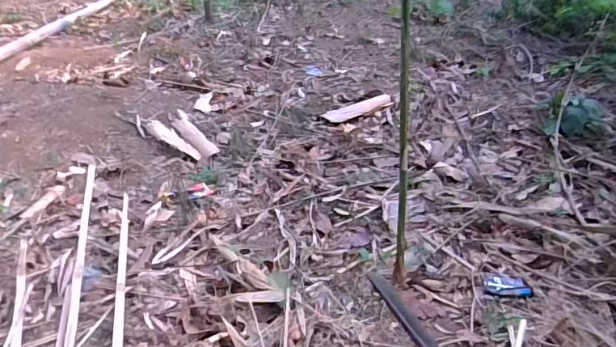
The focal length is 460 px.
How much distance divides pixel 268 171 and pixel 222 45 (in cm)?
130.5

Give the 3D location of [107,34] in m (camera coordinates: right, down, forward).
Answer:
(-1.135, -0.789, 2.634)

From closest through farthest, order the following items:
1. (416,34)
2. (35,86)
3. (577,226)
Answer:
(577,226) → (35,86) → (416,34)

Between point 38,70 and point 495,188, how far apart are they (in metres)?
2.011

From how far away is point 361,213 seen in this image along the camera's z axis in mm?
1218

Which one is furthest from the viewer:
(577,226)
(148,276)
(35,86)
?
(35,86)

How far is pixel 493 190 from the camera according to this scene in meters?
1.337

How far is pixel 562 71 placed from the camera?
2194mm

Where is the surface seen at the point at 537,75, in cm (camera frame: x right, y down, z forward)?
(108.7, -46.4, 220.5)

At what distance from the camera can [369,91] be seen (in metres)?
1.913

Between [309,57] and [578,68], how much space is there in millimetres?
1264

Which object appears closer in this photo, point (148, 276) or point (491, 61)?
point (148, 276)

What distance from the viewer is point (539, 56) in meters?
2.410

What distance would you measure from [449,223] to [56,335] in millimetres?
896

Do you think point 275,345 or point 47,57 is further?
point 47,57

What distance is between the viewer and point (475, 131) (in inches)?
64.34

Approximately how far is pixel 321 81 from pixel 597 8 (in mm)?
1507

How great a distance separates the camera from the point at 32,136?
1522 mm

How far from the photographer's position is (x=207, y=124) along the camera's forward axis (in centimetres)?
162.6

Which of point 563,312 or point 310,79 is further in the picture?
point 310,79

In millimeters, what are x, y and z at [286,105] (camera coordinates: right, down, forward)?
(-82, -260, 1777)

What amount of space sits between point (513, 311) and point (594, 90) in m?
1.527

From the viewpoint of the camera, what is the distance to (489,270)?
3.445 feet
